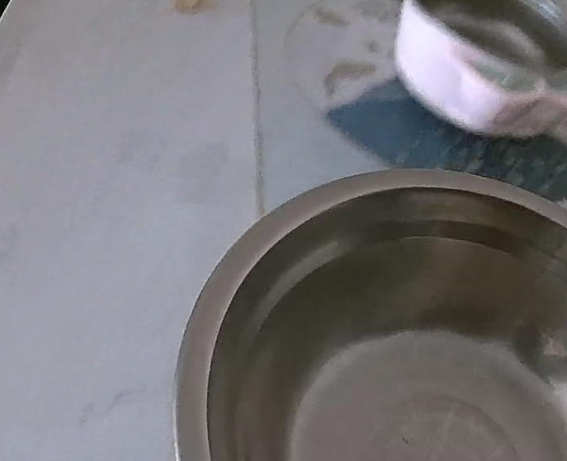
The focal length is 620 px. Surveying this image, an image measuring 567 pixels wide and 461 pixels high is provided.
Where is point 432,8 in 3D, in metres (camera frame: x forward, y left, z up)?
(0.408, -0.105, 0.158)

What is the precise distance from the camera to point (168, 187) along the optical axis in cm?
33.7

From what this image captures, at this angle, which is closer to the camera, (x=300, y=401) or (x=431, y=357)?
(x=300, y=401)

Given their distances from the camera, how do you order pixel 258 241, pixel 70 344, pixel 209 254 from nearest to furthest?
pixel 258 241
pixel 70 344
pixel 209 254

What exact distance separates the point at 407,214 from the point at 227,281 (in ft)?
0.23

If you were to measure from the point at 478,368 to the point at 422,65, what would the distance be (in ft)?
0.72

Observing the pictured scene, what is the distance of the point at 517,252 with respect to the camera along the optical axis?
0.21 metres

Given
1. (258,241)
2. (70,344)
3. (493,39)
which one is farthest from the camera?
(493,39)

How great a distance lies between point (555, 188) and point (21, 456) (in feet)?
1.16

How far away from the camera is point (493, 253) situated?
8.45 inches

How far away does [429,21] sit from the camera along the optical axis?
0.35m

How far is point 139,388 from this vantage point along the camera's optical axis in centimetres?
26.4

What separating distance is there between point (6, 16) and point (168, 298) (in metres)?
0.29

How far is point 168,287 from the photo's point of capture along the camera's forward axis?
0.30m

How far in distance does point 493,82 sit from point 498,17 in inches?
4.83

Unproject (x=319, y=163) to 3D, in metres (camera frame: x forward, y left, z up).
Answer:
(0.364, -0.022, 0.040)

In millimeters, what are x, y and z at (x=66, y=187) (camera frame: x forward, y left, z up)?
(330, 119, 27)

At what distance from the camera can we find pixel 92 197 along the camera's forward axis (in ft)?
1.07

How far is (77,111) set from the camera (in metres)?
0.37

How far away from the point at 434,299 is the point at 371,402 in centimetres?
4.4

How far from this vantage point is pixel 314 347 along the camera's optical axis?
0.20 m

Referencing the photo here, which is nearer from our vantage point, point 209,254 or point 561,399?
point 561,399

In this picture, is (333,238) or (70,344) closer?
(333,238)
